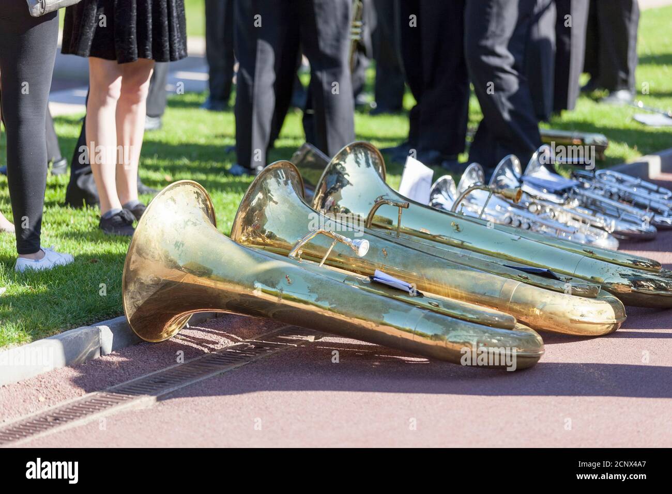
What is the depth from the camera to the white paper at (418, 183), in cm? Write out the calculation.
Edge pixels: (422, 162), (412, 200)
Actual size across the line of sight ~ 20.0 cm
Size in pixels = sqrt((422 - 412)**2 + (200 - 162)**2) = 39 px
Focal length ~ 1790 px
Distance from the camera = focal length * actual size / size in pixels = 1790 * 20.0 / 39 = 917.9 cm
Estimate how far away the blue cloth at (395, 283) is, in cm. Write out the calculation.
Edge pixels: (369, 276), (422, 295)
Actual size across the line of sight ~ 20.7 cm
Size in pixels = sqrt((422 - 369)**2 + (295 - 276)**2) = 56 px
Distance from the camera = focal length * actual size / size in pixels = 1790 * 20.7 / 56 = 661.7 cm
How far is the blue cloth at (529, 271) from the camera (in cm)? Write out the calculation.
Edge pixels: (502, 265), (560, 277)
Actual size across the line of sight ~ 24.0 cm
Size in pixels = sqrt((560 - 502)**2 + (277 - 265)**2) = 59 px
Distance from the camera = focal length * actual size / size in pixels = 1790 * 24.0 / 59 = 728.1 cm
